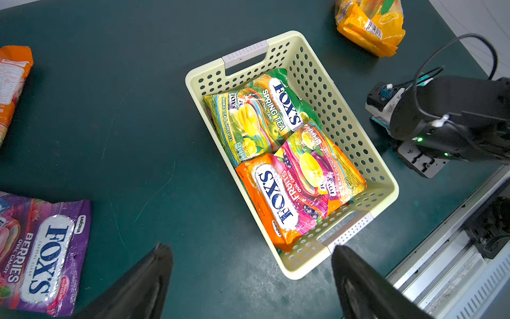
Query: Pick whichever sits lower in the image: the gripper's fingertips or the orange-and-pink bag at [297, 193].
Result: the gripper's fingertips
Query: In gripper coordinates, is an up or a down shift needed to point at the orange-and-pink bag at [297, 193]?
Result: down
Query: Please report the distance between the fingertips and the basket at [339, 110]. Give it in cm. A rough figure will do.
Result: about 27 centimetres
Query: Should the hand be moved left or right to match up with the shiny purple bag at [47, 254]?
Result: left
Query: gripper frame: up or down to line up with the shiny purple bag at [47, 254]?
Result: down
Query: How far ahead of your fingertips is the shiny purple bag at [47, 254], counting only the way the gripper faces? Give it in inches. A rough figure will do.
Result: about 3 inches
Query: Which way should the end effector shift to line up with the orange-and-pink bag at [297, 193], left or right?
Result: right
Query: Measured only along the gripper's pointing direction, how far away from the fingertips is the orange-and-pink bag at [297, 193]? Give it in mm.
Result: about 151 millimetres
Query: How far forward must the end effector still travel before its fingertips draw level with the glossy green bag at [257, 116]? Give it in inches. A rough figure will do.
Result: about 9 inches
